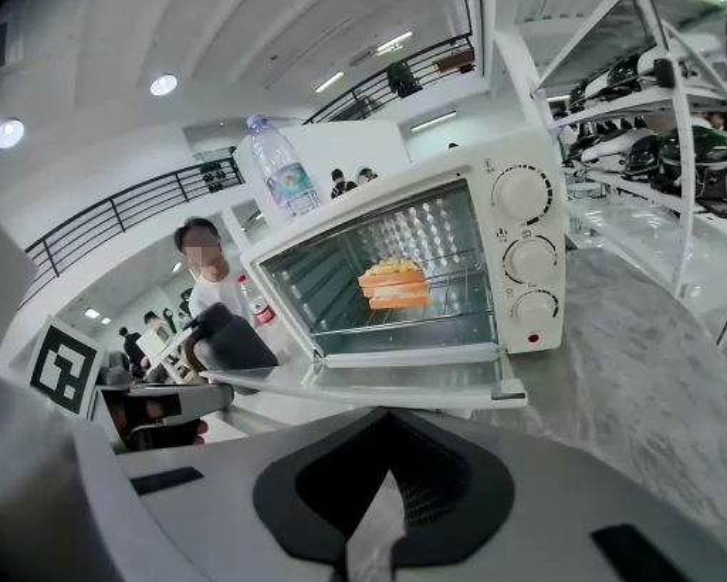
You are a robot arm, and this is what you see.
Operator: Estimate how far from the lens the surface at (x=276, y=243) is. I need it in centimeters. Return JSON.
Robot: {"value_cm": 28}
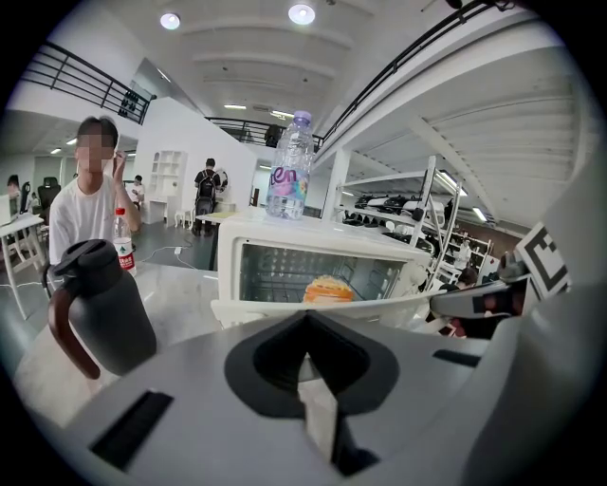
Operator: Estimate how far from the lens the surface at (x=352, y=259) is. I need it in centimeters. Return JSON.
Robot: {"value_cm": 44}
